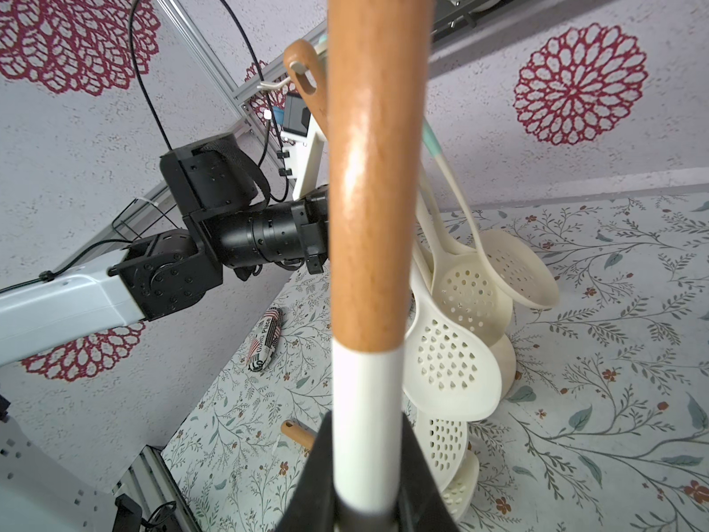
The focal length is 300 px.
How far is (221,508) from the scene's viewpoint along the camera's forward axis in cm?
50.6

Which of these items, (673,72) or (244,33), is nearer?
(673,72)

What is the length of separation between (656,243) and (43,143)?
1050mm

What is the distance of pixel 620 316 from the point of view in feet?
1.205

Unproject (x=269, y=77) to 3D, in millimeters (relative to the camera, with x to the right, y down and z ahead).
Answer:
(-198, -412, 697)

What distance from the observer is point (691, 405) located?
0.938ft

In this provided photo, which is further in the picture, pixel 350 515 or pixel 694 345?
pixel 694 345

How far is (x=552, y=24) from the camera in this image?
406 millimetres

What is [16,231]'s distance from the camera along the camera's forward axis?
1.867 feet

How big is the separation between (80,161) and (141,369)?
17.22 inches

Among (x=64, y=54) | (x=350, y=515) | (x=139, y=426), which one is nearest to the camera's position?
(x=350, y=515)

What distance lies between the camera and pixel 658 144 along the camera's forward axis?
44.0 centimetres

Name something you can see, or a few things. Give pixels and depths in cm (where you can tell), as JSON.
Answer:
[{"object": "small pouch", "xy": [266, 340], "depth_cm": 68.7}, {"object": "wood-handled skimmer", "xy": [450, 368]}]

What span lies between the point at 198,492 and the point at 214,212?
530 mm

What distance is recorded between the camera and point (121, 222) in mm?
653

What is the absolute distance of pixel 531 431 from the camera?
345mm

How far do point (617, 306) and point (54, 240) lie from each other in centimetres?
96.4

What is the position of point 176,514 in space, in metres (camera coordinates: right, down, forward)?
(-0.314, 0.410, 0.546)
